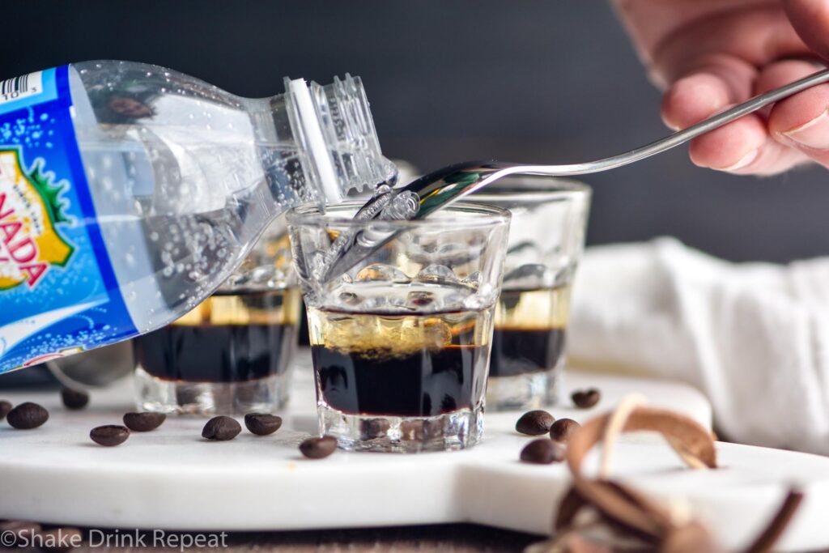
real length of the bottle neck: 3 cm
width of the shot glass at x=402, y=324 in scene: 6 cm
depth at the bottle neck: 37 cm
camera-to-shot glass at x=402, y=324 distance: 36 cm
